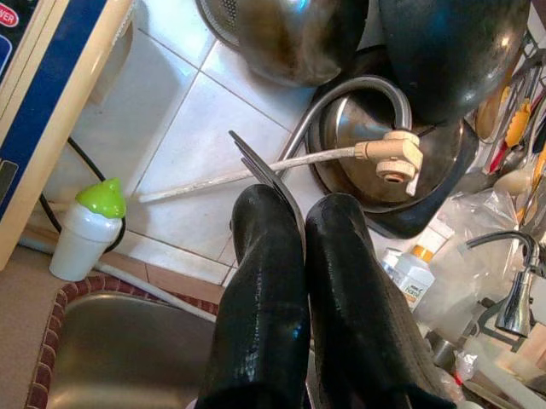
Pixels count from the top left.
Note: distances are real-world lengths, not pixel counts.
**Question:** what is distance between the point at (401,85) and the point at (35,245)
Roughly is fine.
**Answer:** Roughly 47 cm

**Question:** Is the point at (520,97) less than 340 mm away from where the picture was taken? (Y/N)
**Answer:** N

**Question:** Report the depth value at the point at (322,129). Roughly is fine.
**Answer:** Roughly 53 cm

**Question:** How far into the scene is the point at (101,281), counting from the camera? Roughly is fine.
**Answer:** Roughly 40 cm

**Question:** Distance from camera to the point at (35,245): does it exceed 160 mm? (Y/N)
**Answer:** Y

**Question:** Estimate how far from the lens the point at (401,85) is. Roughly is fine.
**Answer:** Roughly 44 cm

